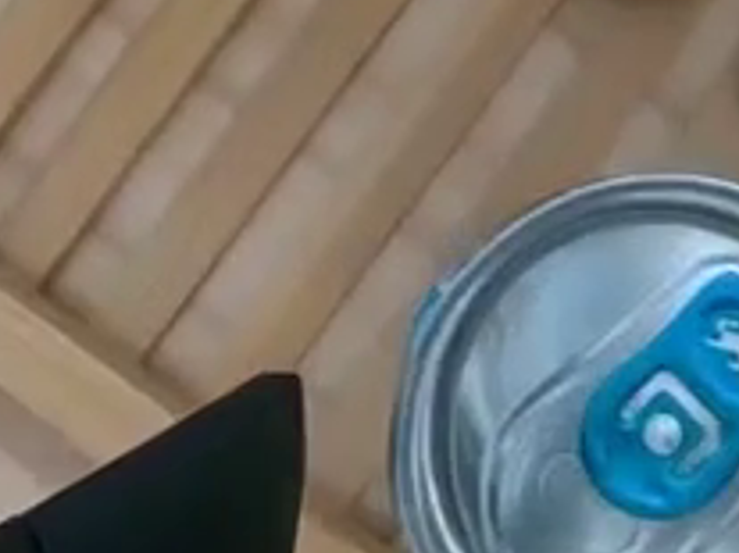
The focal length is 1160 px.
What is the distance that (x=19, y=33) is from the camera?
26.2 cm

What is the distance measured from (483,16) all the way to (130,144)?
3.19 inches

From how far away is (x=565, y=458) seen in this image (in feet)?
0.351

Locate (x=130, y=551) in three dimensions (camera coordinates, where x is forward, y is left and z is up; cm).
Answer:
(7.4, 1.4, -1.7)

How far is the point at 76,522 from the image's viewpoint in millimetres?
78

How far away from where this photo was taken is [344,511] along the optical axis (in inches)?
9.82

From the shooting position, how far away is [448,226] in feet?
0.820

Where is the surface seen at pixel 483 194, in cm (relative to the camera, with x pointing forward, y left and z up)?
(24.9, -2.5, 1.8)

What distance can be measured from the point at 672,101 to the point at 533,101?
0.030m

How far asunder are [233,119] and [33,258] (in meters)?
0.052

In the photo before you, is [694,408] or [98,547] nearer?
[98,547]

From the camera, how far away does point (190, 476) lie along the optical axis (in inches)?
3.32

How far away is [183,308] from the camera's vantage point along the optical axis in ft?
0.839

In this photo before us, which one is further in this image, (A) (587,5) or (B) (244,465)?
(A) (587,5)

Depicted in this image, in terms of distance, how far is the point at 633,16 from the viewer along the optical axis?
0.246m

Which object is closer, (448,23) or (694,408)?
(694,408)

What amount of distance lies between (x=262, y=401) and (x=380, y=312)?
151 mm

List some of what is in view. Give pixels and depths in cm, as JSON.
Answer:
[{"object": "silver can", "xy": [662, 440], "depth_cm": 10.3}]
